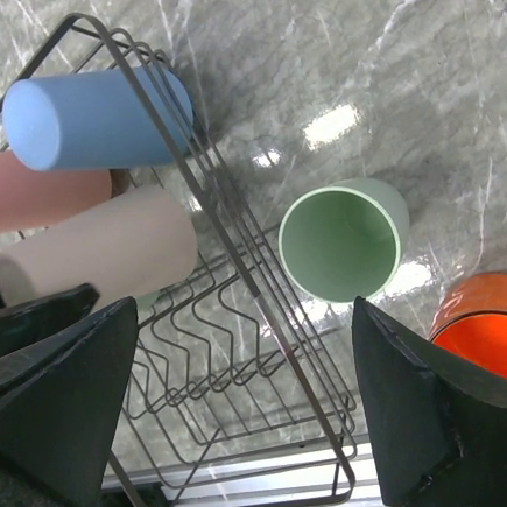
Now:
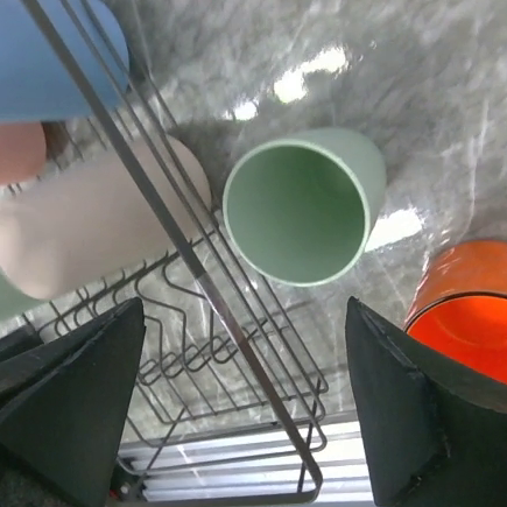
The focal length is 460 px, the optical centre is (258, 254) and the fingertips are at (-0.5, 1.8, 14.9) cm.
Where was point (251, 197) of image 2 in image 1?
[301, 232]
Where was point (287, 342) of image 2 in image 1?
[322, 363]
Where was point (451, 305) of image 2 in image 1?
[465, 326]
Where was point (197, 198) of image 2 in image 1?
[247, 235]
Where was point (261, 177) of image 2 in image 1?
[312, 217]
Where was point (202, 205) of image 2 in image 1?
[253, 239]
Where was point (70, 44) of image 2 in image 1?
[156, 106]
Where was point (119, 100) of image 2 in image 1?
[189, 150]
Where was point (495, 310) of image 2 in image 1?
[504, 333]
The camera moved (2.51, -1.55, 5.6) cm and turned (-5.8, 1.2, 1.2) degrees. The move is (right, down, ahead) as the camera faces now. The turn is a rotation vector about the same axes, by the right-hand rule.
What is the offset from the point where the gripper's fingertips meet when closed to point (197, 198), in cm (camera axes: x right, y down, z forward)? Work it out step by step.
Match in image 1: (247, 235)
Lens distortion: small
With the camera's turn undone = (247, 235) rotated by (5.8, -1.2, -1.2) degrees = (236, 188)
Disparity in x = 236 − 197 = 39 px
Pixels from centre = 236 − 258 = -22 px
Depth = (focal length × move right − pixels from centre × move ahead) / disparity = (460 × 2.51 − (-22) × 5.6) / 39 = (1154.6 − (-123.2)) / 39 = 1277.8 / 39 = 32.8 cm
Right of the camera = (x − centre x) × depth / focal length = (197 − 258) × 32.8 / 460 = -4.3 cm
Down from the camera = (y − centre y) × depth / focal length = (198 − 254) × 32.8 / 460 = -4.0 cm
Offset = (right, down, depth) − fingertips = (-4.3, -4.0, 32.8) − (-0.5, 1.8, 14.9) = (-3.8, -5.8, 17.9) cm
Between the fingers? no
